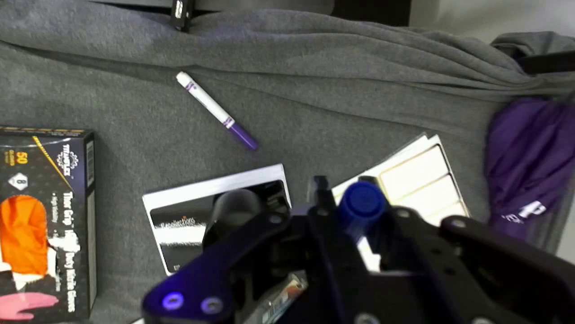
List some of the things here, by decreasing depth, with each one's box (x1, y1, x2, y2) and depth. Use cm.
1. black and white package: [143, 164, 291, 275]; 45.4 cm
2. purple fabric bag: [485, 98, 575, 240]; 43.8 cm
3. purple marker: [177, 72, 258, 150]; 41.7 cm

